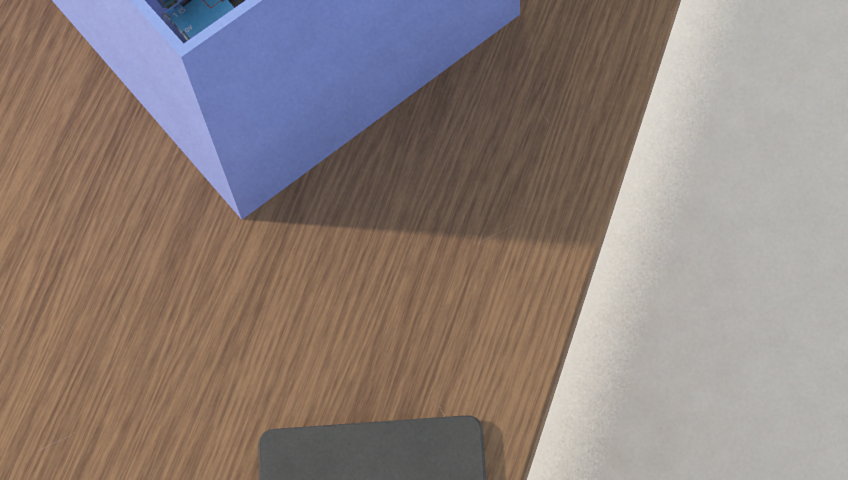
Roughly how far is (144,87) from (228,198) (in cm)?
9.7

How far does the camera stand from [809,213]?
2.036 meters

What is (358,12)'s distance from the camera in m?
1.020

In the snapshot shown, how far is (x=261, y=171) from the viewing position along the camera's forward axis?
1088 mm

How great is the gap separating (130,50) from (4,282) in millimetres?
193

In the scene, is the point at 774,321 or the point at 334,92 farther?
the point at 774,321

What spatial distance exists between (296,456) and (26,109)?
0.345m

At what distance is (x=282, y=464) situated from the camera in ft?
3.394

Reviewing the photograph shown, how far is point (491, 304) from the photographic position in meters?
1.082

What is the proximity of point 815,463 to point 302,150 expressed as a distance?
1.023 metres

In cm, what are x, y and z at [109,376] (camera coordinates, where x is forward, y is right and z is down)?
(107.6, -21.4, 9.3)

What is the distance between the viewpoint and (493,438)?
41.03 inches

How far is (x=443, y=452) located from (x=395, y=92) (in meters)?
0.269

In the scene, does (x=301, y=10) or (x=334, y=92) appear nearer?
(x=301, y=10)

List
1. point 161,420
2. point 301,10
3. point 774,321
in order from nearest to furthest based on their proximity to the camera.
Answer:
1. point 301,10
2. point 161,420
3. point 774,321

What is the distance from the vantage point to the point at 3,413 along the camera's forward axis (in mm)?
1069

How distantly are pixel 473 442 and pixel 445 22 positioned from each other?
0.971 ft

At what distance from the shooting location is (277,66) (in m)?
1.001

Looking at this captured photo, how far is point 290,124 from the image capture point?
1.067 metres

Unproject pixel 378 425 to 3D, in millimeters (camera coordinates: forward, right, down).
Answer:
(1042, -30, 122)

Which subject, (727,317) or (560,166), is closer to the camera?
(560,166)

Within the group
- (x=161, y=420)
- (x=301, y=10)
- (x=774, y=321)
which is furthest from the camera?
(x=774, y=321)

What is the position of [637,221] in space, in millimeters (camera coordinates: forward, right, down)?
(2045, 277, -24)
